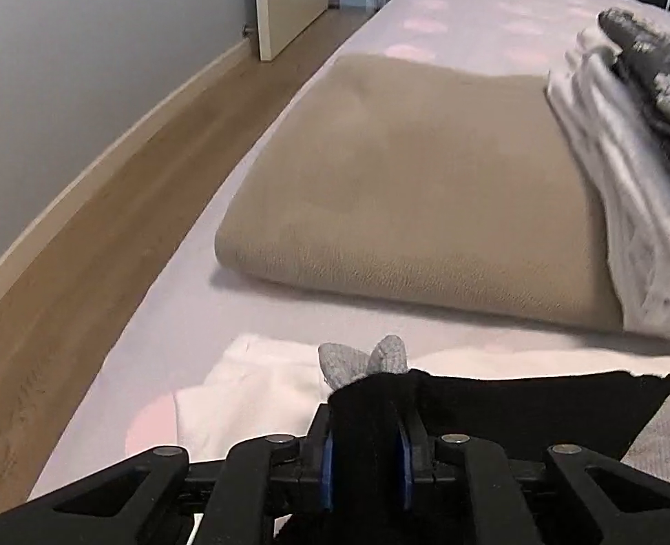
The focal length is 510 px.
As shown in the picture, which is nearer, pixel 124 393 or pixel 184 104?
pixel 124 393

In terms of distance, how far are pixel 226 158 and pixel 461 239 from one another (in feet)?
3.678

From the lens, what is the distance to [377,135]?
0.358m

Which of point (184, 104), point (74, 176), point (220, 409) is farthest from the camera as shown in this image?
point (184, 104)

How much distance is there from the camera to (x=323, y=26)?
2057 millimetres

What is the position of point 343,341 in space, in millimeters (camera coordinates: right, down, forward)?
(4, 38, 284)

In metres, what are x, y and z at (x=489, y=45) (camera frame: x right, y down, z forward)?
(0.224, -0.341, 0.685)

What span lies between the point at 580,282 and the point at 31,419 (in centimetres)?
88.0

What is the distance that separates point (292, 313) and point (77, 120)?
1078mm

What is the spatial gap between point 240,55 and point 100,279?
110.1cm

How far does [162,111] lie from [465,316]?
1.370 metres

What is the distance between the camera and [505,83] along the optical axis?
0.414 meters

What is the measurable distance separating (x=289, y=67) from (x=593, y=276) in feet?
5.480

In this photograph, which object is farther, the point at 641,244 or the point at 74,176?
the point at 74,176

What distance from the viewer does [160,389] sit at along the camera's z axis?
0.275m

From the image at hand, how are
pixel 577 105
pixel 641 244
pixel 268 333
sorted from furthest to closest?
pixel 577 105
pixel 268 333
pixel 641 244

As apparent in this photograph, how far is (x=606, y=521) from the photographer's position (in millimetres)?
61

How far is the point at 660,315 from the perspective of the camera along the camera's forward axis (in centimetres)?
24.3

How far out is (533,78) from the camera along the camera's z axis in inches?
16.49

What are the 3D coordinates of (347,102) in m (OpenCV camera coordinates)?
(0.008, -0.134, 0.388)

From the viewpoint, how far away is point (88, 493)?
0.248 feet

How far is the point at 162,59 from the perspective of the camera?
4.384ft

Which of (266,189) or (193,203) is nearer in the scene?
(266,189)
